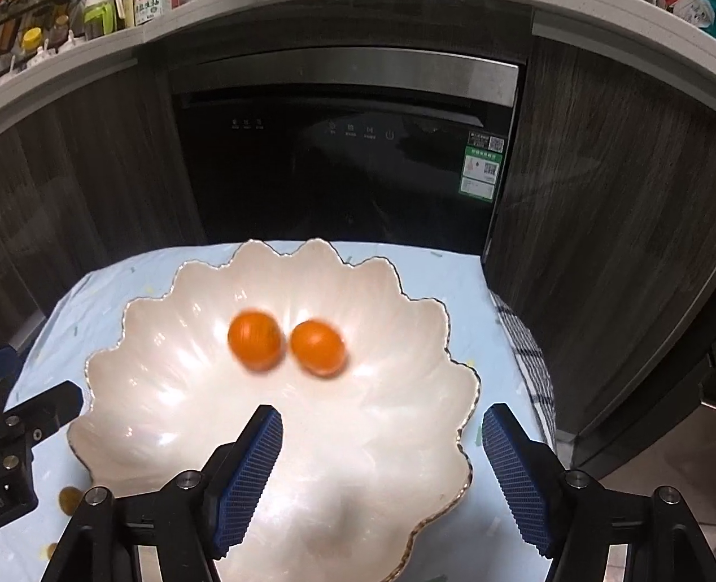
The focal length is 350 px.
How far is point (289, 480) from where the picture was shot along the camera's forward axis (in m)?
0.208

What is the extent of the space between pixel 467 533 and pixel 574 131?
38.1 cm

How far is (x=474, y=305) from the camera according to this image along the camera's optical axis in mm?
313

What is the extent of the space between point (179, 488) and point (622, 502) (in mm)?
110

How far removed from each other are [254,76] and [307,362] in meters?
0.415

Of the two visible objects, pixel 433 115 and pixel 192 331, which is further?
pixel 433 115

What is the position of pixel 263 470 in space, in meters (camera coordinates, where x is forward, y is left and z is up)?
(0.093, 0.029, -0.053)

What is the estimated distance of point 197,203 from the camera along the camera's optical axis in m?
0.674

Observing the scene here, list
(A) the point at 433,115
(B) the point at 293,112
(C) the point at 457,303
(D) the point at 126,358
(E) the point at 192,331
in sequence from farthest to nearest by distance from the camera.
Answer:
(B) the point at 293,112, (A) the point at 433,115, (C) the point at 457,303, (E) the point at 192,331, (D) the point at 126,358

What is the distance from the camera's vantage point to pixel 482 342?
0.283m

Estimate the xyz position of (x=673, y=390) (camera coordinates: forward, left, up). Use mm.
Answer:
(326, -446, -131)

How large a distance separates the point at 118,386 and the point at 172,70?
550mm

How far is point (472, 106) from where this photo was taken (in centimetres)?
32.9

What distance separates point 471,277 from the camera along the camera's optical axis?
13.39 inches

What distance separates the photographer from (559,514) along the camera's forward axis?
0.057 meters

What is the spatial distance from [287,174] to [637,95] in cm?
48.6

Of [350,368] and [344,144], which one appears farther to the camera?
[344,144]

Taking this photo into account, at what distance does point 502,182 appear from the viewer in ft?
1.228

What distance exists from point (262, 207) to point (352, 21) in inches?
14.10

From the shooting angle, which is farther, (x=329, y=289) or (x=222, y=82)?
(x=222, y=82)

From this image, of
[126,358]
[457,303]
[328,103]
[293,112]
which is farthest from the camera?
[293,112]

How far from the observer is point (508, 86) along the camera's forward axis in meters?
0.293

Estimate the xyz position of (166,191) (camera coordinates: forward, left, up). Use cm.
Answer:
(63.7, 40.7, 21.5)
